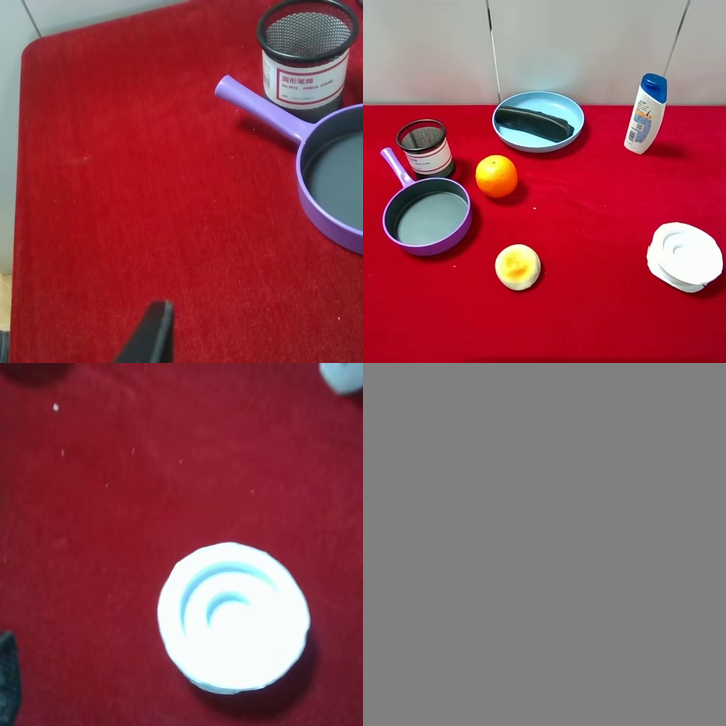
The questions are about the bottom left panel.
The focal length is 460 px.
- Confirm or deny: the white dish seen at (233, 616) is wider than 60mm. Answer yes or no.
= Yes.
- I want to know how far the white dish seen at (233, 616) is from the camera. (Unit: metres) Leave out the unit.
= 0.337
